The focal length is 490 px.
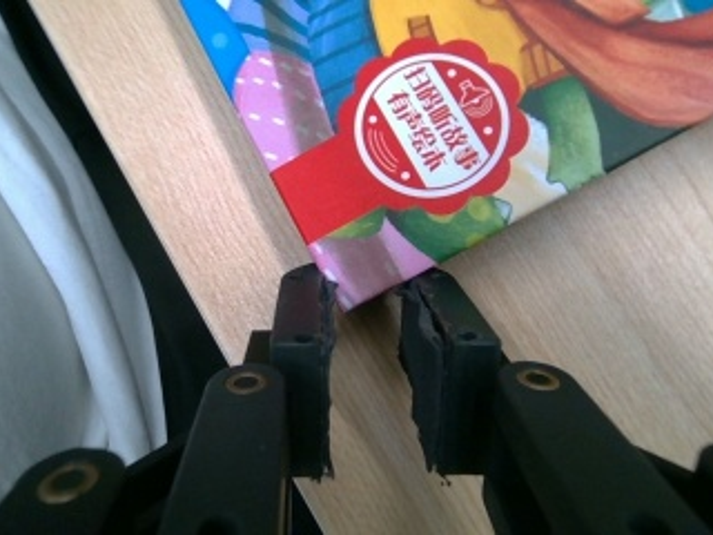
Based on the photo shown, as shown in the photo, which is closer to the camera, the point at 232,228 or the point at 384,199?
the point at 384,199

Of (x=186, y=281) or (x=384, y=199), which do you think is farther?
(x=186, y=281)

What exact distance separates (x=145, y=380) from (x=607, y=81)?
0.179m

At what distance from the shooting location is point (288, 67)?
102mm

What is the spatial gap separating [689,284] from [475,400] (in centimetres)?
6.7

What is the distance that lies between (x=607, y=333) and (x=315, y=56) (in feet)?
0.286

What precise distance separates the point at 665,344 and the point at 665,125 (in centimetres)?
4.6

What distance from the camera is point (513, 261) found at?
0.369ft

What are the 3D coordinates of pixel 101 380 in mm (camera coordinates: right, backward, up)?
(-94, -172, -42)

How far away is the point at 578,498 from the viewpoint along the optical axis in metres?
0.050

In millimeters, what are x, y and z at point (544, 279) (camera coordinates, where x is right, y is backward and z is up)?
(42, -111, -3)

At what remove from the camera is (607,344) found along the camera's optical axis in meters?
0.109

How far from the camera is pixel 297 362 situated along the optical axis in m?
0.070

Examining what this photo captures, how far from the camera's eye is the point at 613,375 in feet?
0.358

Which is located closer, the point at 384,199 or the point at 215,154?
the point at 384,199

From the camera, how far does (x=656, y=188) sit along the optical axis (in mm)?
111

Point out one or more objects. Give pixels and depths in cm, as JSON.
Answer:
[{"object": "book", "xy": [431, 123], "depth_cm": 10.1}]

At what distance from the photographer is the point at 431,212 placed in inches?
3.49
